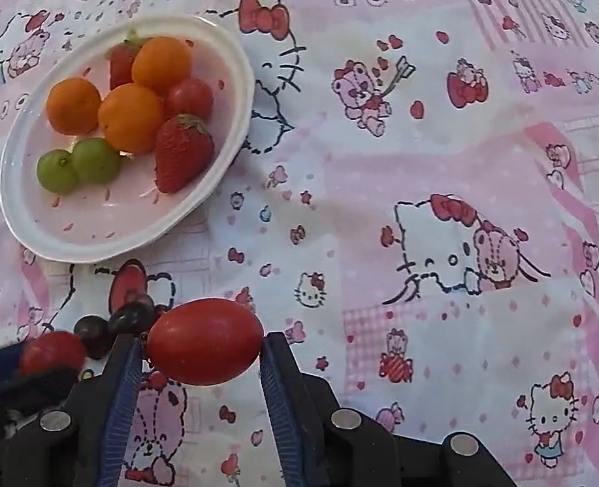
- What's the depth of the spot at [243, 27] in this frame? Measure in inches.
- 9.7in.
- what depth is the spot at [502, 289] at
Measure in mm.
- 162mm.
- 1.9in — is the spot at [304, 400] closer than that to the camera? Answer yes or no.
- No.
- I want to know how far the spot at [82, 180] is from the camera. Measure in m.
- 0.235m.
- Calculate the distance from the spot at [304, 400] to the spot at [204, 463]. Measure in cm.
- 10.6cm.
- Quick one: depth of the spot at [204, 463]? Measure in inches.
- 6.3in.
